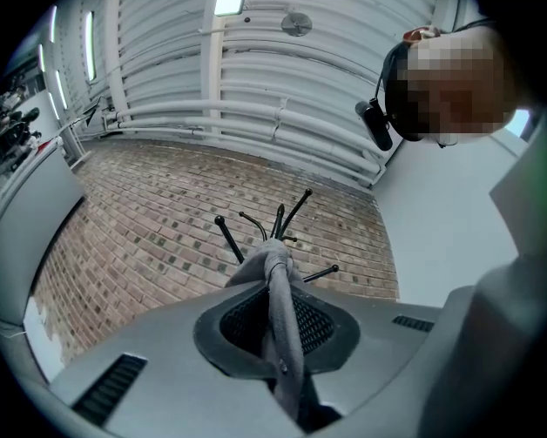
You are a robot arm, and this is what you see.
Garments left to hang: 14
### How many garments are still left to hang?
14 garments

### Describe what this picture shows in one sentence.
A wide-angle view of a room with a brick surface and white pipes, showing grey fabric by a rack with black rounded-tip hooks and a person wearing head gear at the upper right.

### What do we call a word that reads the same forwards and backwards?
It is called a palindrome.

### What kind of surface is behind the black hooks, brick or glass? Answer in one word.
Brick

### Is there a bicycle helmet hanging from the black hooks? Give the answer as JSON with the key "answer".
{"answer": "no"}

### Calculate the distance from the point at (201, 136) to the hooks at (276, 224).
About 141.5 cm.

